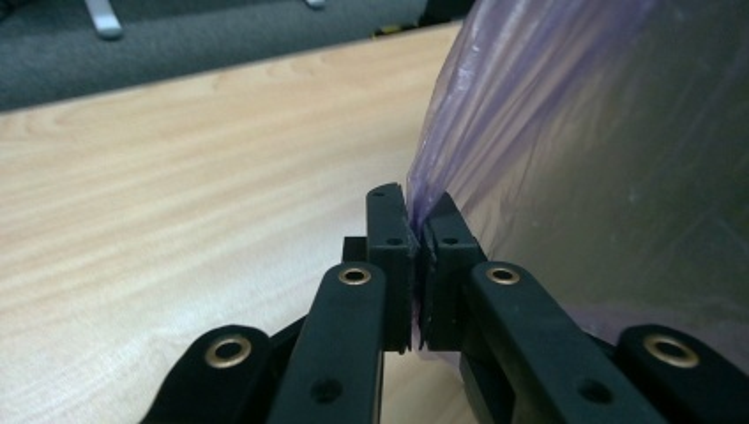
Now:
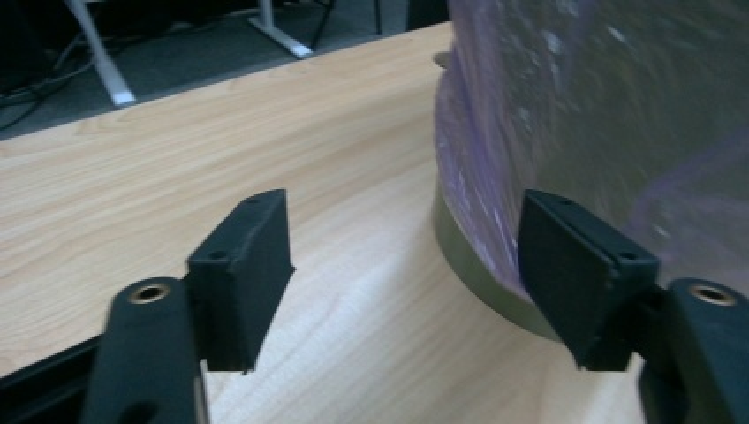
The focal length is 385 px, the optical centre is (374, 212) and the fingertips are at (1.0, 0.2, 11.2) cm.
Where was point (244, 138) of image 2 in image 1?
[224, 171]
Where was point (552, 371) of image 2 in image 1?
out of view
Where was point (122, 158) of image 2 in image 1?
[52, 187]
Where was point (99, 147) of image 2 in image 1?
[21, 165]
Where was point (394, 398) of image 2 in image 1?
out of view
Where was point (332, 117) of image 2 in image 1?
[342, 149]
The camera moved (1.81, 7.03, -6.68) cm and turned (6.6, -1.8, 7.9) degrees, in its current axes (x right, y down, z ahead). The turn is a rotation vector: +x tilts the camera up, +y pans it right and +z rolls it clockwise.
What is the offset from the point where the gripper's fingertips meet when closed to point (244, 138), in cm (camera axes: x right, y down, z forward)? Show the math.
Same point in image 1: (224, 171)
Lens distortion: small
Without the rotation = (224, 171) rotated by (-6.6, 1.8, -7.9) degrees = (237, 235)
Disparity in y = 235 - 138 = 97 px
Pixels from centre = 235 - 212 = 23 px
Depth = (focal length · move down - pixels from centre · move ahead) / disparity = (385 · 7.03 - 23 · (-6.68)) / 97 = (2706.55 - (-153.64)) / 97 = 2860.19 / 97 = 29.5 cm
Right of the camera = (x - centre x) · depth / focal length = (244 - 374) · 29.5 / 385 = -10.0 cm
Down from the camera = (y - centre y) · depth / focal length = (138 - 212) · 29.5 / 385 = -5.7 cm
From the fingertips = (right, down, depth) - fingertips = (-10.0, -5.7, 29.5) - (1.0, 0.2, 11.2) = (-11.0, -5.9, 18.3) cm
Would closing now pinch that exact spot? no
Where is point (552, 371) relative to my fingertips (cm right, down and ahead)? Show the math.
Same point in image 1: out of view, so can't triangulate
Depth ≈ 18.9 cm
Right of the camera = (x - centre x) · depth / focal length = (552 - 374) · 18.9 / 385 = 8.7 cm
Down from the camera = (y - centre y) · depth / focal length = (371 - 212) · 18.9 / 385 = 7.8 cm
From the fingertips = (right, down, depth) - fingertips = (8.7, 7.8, 18.9) - (1.0, 0.2, 11.2) = (7.7, 7.6, 7.7) cm
Would closing now pinch that exact spot? no
